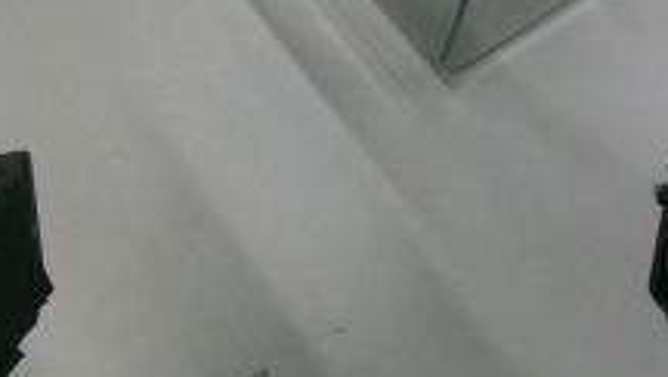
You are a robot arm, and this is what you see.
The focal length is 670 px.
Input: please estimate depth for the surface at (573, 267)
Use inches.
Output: 5.8 inches
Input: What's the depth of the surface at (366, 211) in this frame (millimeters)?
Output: 149 millimeters
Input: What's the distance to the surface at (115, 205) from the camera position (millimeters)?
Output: 148 millimeters
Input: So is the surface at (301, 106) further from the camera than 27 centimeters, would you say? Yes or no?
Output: no
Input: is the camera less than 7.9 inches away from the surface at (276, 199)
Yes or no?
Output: yes
